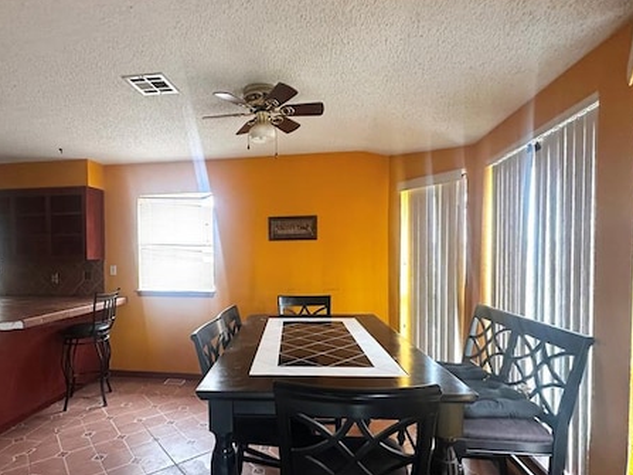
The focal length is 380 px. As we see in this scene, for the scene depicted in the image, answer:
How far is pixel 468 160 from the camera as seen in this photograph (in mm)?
3584

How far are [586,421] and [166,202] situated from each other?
388cm

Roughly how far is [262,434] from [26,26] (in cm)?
209

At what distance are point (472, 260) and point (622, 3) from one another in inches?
79.3

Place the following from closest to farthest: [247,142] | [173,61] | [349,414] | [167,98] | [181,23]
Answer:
[349,414], [181,23], [173,61], [167,98], [247,142]

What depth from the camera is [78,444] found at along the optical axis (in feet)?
7.91

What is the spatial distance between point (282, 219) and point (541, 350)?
2.54 meters

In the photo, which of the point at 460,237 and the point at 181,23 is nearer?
the point at 181,23

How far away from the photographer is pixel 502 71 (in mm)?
2258

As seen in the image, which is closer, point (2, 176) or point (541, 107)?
point (541, 107)

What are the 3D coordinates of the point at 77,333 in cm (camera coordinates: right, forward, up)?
(-213, 303, -85)

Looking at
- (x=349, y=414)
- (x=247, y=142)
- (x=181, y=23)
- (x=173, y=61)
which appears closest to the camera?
(x=349, y=414)

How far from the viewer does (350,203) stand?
13.1 feet

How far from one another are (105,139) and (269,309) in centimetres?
226

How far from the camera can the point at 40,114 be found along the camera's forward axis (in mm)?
2477

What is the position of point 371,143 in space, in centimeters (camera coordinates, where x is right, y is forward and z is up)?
(48, 369, 85)

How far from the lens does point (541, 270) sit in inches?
94.2

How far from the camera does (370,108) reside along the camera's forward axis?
2.76 meters

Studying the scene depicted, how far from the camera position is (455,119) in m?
3.00

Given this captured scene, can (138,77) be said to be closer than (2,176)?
Yes

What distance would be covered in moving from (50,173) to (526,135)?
14.1 feet

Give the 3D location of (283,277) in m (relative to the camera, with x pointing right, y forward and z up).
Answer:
(-0.37, 3.95, -0.43)

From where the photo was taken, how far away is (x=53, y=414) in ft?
9.38
